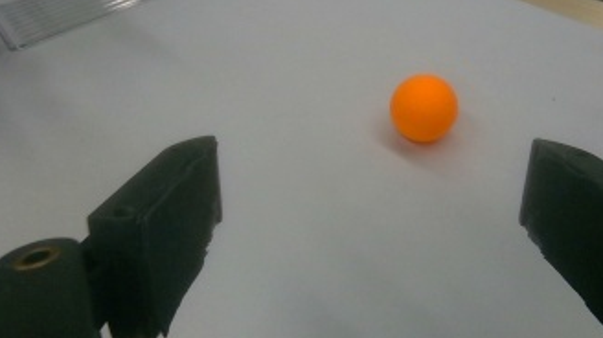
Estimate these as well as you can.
the ball at column 423, row 109 grasp width: 3.9 cm.
distance camera to the ball at column 423, row 109: 22.9 cm.
